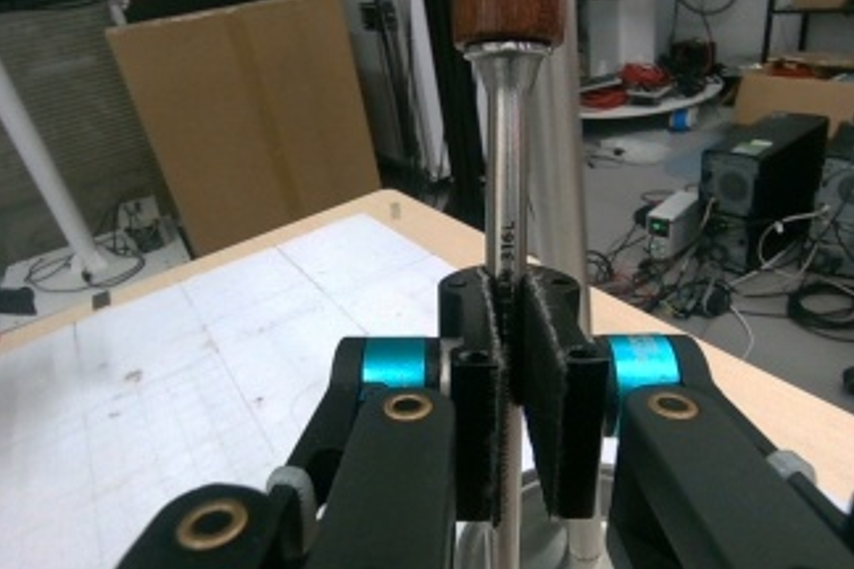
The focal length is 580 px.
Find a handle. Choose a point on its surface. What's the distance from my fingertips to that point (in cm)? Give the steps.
Where the fingertips would meet: at (490, 327), depth ≈ 11.2 cm
Handle: at (504, 9), depth ≈ 9.2 cm
Ahead = object depth - fingertip depth = 9.2 - 11.2 = -2.0 cm
Right of the fingertips ≈ 0.1 cm
Down from the fingertips ≈ -5.2 cm
Straight-line distance = √(ahead² + right² + down²) = √((-2.0)² + 0.1² + (-5.2)²) = 5.6 cm
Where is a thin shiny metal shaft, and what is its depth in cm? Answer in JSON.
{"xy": [504, 61], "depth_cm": 9.7}
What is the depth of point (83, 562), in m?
0.377
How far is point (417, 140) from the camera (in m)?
1.630
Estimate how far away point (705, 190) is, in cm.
163.4
